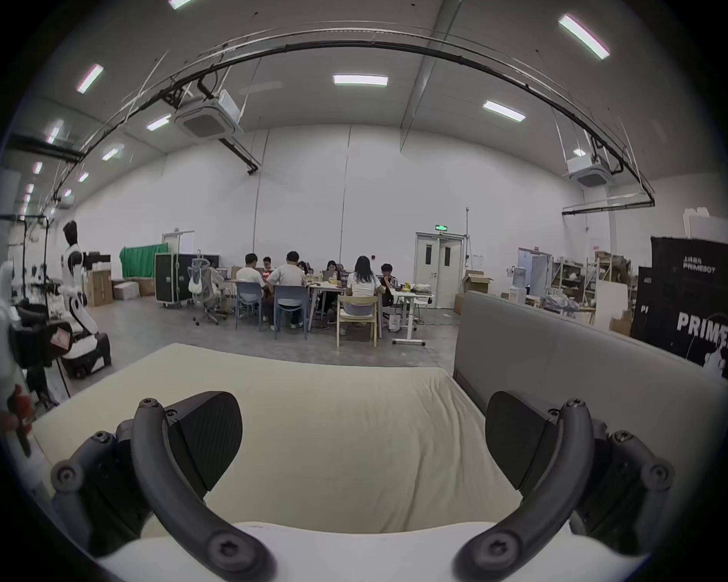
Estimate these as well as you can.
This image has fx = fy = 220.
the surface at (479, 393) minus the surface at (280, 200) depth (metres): -4.74
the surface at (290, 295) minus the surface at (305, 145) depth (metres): -2.42
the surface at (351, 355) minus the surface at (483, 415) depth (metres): 1.88
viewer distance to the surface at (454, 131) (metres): 5.16
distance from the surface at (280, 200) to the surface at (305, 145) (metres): 1.85
